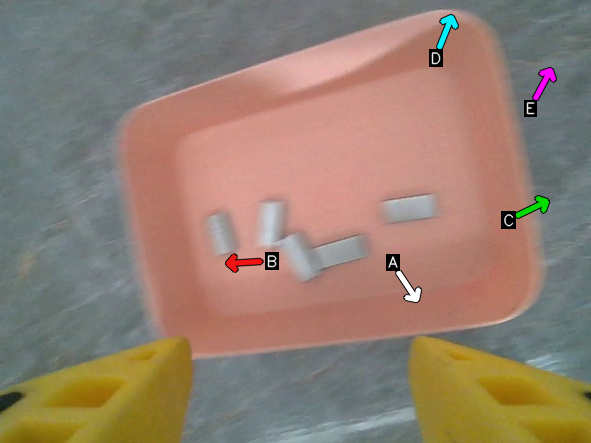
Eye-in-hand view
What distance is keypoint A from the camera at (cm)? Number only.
18.5
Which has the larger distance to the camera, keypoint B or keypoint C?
keypoint B
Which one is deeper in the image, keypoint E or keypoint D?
keypoint E
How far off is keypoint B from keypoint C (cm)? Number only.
17.5
